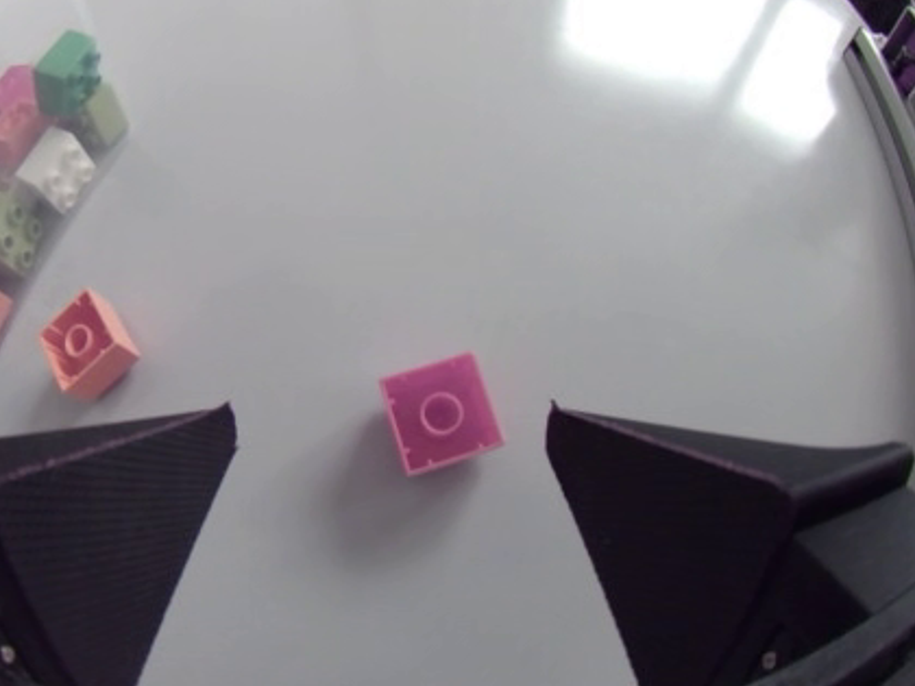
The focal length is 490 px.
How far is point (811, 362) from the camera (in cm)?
16.3
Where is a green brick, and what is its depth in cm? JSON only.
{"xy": [68, 68], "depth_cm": 17.5}
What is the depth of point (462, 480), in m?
0.159
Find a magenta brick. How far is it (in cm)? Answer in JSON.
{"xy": [441, 414], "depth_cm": 15.1}
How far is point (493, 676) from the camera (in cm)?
12.9
